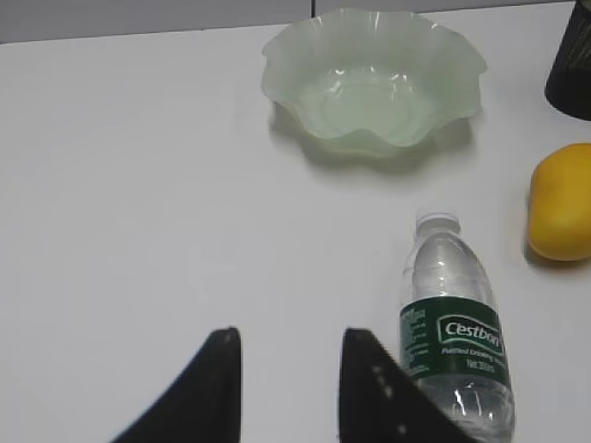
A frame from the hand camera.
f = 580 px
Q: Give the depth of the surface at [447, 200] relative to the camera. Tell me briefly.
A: Looks like 0.499 m.
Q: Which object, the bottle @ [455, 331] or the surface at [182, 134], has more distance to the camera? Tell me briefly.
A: The surface at [182, 134], it's more distant.
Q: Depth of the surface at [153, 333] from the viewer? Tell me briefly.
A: Close to 0.410 m.
